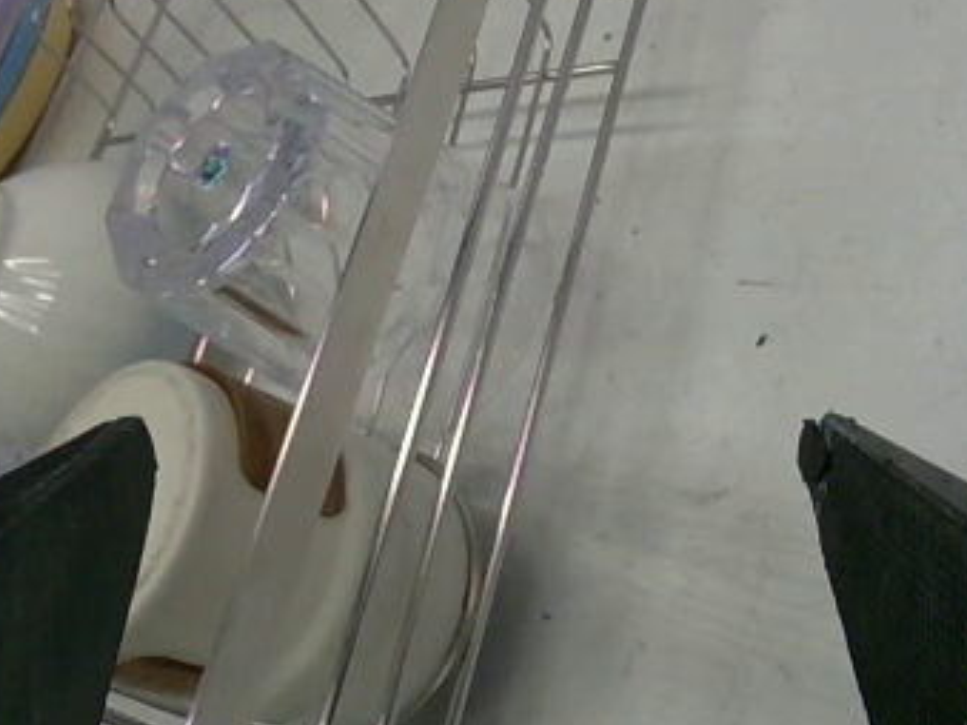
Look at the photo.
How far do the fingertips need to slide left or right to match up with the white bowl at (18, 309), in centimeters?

14.9 to the left

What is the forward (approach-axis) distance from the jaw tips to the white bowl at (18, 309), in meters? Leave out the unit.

0.141

